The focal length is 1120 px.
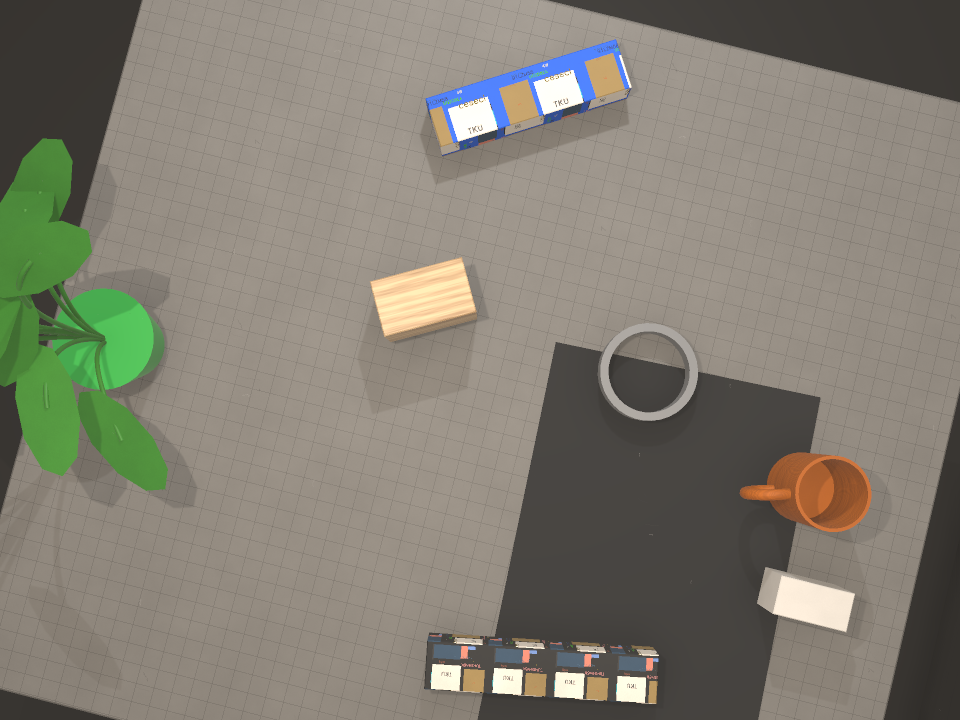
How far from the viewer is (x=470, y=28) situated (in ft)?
3.570

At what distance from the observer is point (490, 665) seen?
1.015m

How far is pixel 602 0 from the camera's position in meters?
1.774

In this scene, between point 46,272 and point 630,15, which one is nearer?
point 46,272

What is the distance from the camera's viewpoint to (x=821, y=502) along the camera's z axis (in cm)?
105.6

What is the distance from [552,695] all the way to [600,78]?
570 mm

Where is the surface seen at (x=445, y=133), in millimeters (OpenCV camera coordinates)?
(-32, -211, 1043)

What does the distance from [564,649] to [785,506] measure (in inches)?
9.37

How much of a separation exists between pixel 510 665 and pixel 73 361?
47.7 centimetres

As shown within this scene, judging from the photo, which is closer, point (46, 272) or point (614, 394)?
point (46, 272)

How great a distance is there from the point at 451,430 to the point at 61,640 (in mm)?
419

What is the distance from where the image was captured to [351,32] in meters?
1.088

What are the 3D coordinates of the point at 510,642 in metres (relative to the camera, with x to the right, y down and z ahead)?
(0.028, 0.261, 1.031)

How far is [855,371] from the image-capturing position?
1.069 metres

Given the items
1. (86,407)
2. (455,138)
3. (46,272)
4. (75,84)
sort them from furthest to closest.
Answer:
1. (75,84)
2. (455,138)
3. (86,407)
4. (46,272)

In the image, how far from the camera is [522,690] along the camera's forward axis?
1.013m

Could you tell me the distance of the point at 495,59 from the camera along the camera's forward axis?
108.6 centimetres

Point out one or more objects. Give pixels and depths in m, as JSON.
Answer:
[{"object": "mug", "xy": [821, 491], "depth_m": 1.057}, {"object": "box", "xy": [806, 599], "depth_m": 0.997}]
